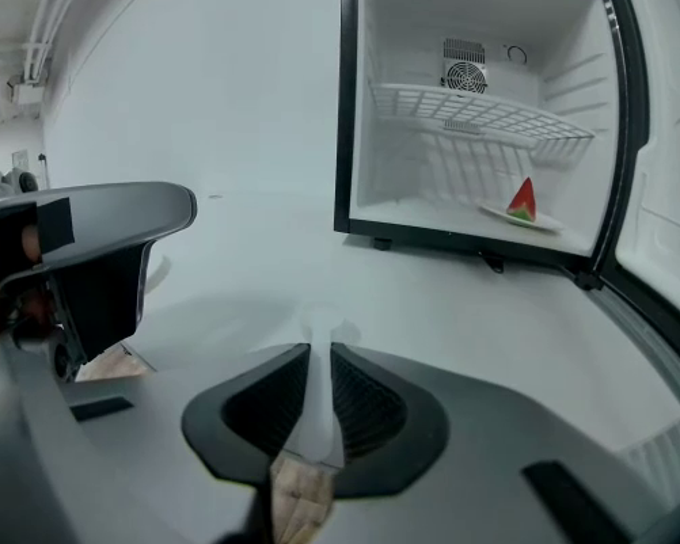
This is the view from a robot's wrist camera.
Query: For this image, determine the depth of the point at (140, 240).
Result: Roughly 0.070 metres.
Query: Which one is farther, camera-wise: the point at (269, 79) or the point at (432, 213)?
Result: The point at (269, 79).
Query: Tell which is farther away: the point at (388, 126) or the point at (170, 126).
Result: The point at (170, 126).
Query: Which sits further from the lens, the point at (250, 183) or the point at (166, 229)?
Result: The point at (250, 183).
